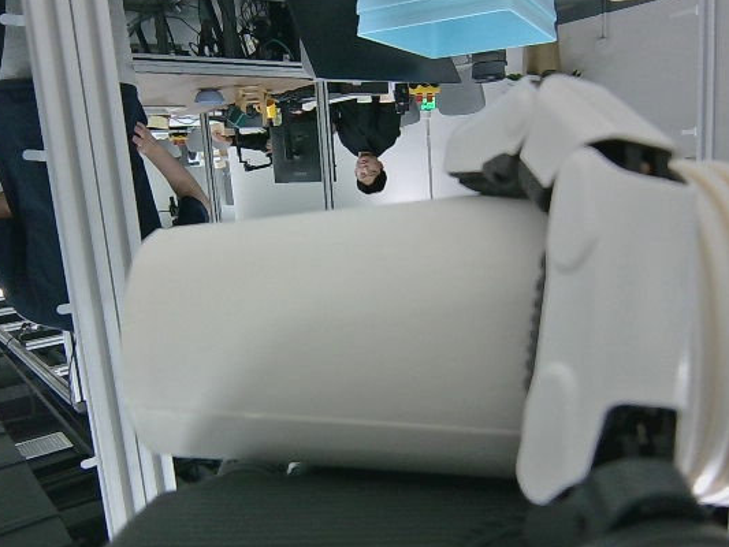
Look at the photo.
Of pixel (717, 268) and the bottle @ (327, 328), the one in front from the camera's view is pixel (717, 268).
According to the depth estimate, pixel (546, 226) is 109mm from the camera.
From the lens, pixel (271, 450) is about 124mm away.
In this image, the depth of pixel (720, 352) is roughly 91mm.
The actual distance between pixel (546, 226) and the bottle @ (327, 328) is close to 42mm.
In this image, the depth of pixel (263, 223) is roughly 131mm.
